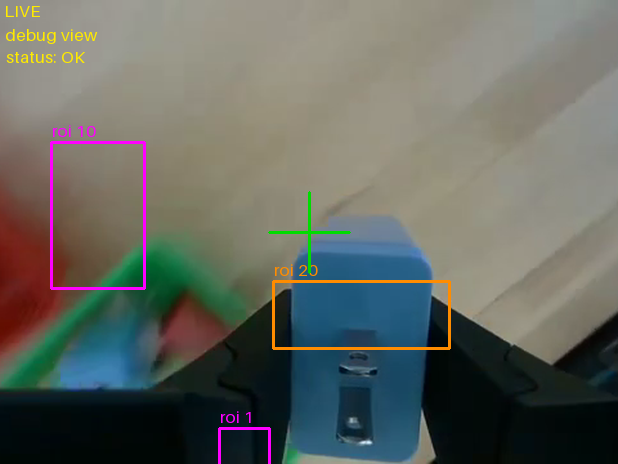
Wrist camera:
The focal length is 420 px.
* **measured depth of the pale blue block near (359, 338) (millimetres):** 82
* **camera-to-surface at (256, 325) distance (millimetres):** 82
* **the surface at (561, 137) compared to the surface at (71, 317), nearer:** surface at (71, 317)
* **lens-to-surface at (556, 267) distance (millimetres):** 334
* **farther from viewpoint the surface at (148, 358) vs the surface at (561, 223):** surface at (561, 223)
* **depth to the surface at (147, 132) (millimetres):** 242
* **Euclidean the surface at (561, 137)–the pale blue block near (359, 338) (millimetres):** 302
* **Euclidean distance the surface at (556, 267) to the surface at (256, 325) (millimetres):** 329
